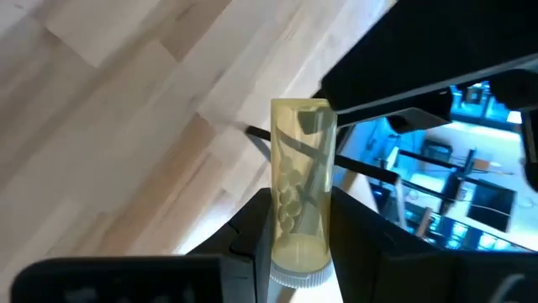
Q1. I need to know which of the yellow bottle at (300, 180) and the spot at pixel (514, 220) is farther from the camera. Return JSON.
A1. {"value": "spot at pixel (514, 220)"}

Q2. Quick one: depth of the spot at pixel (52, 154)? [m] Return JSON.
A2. {"value_m": 0.189}

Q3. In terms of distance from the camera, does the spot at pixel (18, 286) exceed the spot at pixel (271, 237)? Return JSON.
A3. {"value": false}

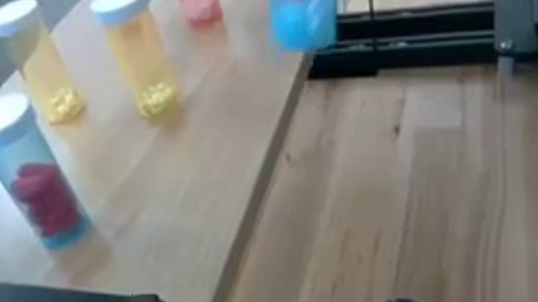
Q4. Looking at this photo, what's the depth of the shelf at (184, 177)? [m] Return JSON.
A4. {"value_m": 0.263}

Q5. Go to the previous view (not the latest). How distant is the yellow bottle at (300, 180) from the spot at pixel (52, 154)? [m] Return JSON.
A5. {"value_m": 0.188}

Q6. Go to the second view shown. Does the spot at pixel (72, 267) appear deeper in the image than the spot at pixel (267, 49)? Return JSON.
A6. {"value": false}

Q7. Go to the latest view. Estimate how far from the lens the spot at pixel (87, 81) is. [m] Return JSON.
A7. {"value_m": 0.352}

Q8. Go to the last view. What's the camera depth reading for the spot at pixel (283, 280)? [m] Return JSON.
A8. {"value_m": 0.388}

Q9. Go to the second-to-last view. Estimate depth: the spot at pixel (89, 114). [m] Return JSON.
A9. {"value_m": 0.200}

